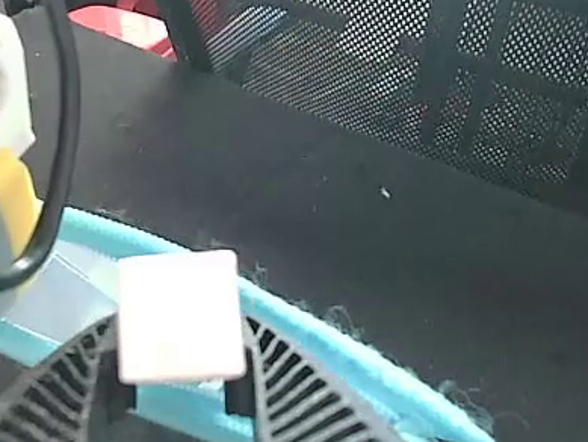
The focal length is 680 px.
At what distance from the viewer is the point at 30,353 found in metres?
0.160

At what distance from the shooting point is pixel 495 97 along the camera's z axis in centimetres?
47.5

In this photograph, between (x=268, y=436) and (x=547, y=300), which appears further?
(x=547, y=300)

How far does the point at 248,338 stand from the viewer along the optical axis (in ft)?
0.389

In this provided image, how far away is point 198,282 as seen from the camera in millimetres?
116

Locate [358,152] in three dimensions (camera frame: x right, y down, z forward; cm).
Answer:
(4.5, -4.8, 48.1)

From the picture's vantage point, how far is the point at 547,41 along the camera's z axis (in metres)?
0.426

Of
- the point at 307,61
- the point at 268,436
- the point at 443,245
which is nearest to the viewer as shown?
the point at 268,436

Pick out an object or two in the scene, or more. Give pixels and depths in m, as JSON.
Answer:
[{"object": "pink eraser", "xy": [180, 312], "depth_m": 0.115}]

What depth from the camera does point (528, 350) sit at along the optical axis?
359mm

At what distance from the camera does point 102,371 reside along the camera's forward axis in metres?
0.106

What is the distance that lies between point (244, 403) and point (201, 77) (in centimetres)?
45.7

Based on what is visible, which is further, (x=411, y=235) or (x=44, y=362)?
(x=411, y=235)

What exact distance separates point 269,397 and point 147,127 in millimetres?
408

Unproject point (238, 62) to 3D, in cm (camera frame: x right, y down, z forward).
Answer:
(-4.6, -13.0, 55.8)

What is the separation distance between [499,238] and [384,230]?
2.60 inches

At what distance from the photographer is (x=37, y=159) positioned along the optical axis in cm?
45.6
